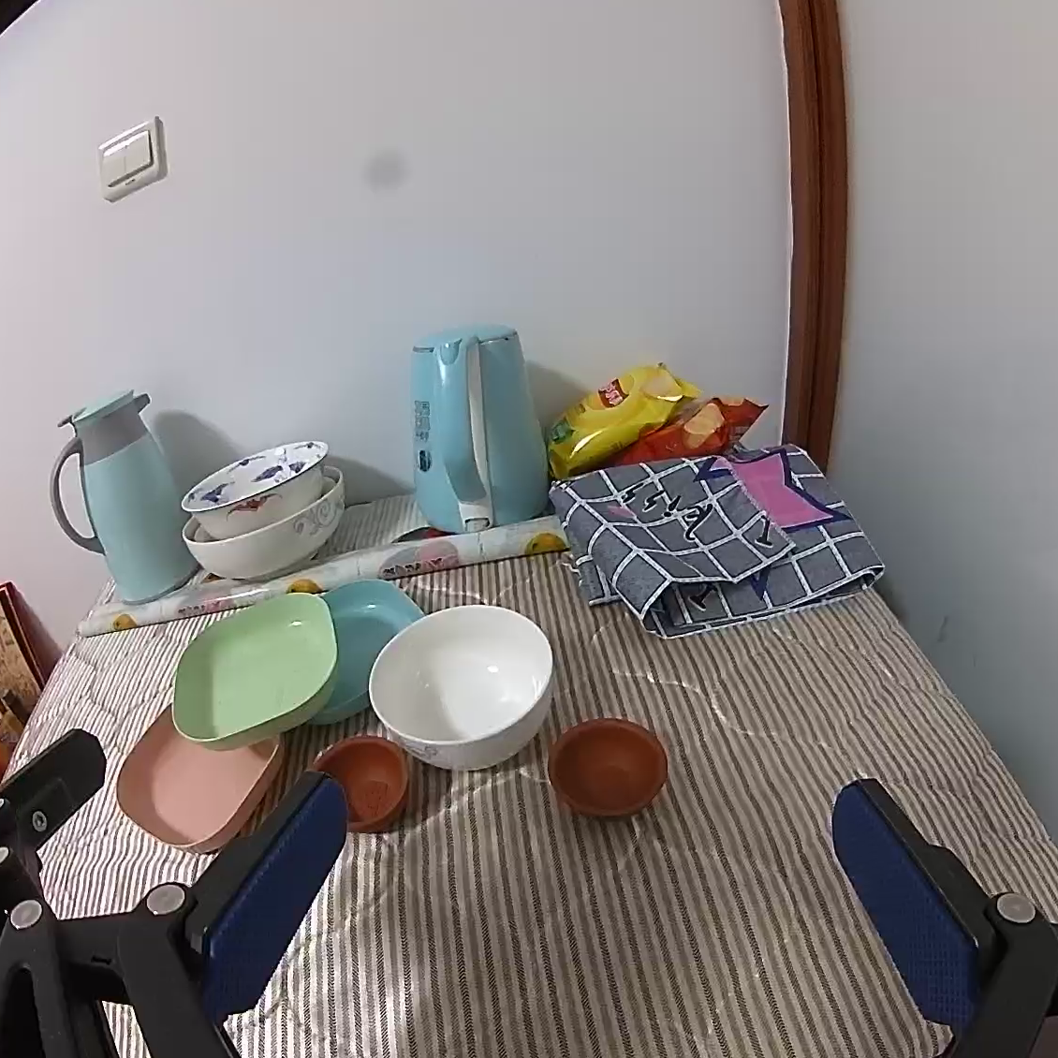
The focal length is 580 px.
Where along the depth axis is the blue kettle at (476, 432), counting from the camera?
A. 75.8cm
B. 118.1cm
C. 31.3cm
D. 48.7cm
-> D.
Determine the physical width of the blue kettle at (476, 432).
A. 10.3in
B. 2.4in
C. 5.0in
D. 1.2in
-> C.
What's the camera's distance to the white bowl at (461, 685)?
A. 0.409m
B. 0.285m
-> A.
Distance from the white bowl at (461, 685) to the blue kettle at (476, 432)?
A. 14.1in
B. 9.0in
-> B.
